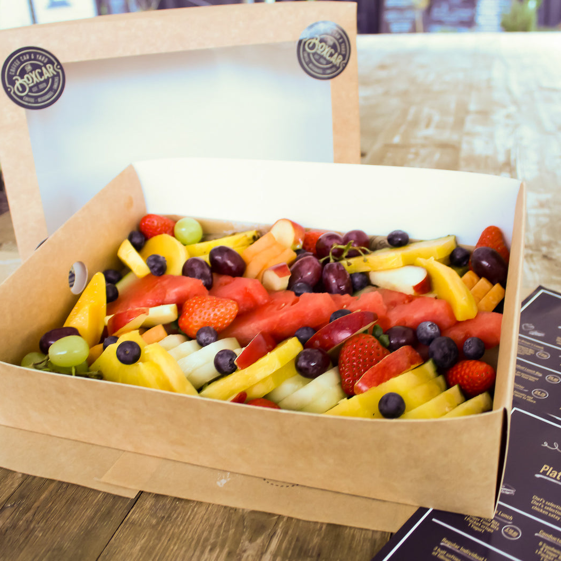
Prompt: how far away is the apple slice at pixel column 388, row 368 from the camera in this shot
Measure in mm.
Response: about 522 mm

Prompt: i need the depth for the watermelon slice at pixel column 157, row 292
Measure in mm.
Response: about 656 mm

Prompt: Find out if the point at column 251, row 290 is farther than 900 mm from the camera
Write 1 for yes and 0 for no.
Response: 0

Prompt: From where this photo was taken, how far away is the point at column 74, row 116 in mm?
Response: about 748 mm

Prompt: How far is it from the watermelon slice at pixel column 157, row 292 over to the apple slice at pixel column 388, row 368 in mm?
Response: about 222 mm

